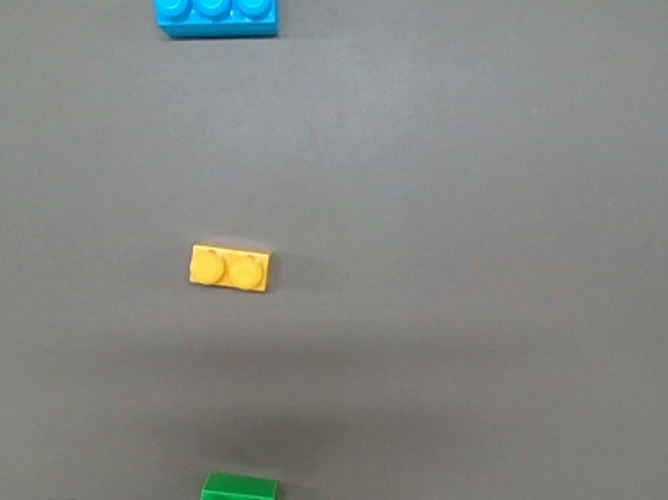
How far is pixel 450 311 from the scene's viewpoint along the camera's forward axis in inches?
22.96

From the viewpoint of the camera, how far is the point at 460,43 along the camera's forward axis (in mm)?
564

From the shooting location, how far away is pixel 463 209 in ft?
1.889

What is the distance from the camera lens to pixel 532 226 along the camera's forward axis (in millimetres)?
578

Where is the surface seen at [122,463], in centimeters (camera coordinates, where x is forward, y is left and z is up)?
(59.0, 19.2, -19.4)

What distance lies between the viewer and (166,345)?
1.908 ft

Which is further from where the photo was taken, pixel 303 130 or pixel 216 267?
pixel 303 130

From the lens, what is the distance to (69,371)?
1.909 feet

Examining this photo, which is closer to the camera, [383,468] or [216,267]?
[216,267]

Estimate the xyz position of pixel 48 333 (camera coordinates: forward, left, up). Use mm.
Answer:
(579, 253, -74)

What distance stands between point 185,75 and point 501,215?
0.296m

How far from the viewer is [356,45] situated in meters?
0.563

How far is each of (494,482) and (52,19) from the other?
560 mm

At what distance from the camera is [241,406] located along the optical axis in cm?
58.7

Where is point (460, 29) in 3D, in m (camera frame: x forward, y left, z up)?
(0.563, -0.106, 0.185)

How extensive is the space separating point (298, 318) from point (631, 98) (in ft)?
1.122

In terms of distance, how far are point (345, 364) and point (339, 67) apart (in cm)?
25.7

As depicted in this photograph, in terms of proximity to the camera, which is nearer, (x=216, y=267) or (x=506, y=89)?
(x=216, y=267)

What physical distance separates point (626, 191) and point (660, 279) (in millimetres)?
83

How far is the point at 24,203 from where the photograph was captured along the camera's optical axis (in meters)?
0.569

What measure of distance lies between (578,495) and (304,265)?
0.326m
